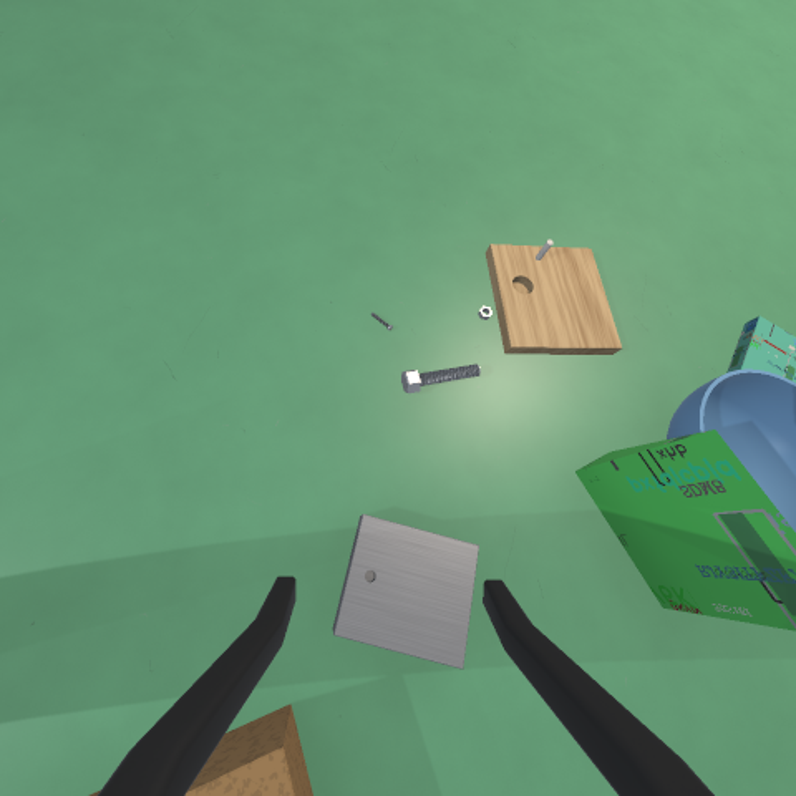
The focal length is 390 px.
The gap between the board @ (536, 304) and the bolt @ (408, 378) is 1.3 in.
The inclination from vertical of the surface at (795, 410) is 8 degrees.
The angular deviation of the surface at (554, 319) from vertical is 90 degrees.
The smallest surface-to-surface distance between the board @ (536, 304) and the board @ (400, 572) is 5.9 in.
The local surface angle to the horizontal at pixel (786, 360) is 0 degrees.
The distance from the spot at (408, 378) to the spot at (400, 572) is 5.0 in.
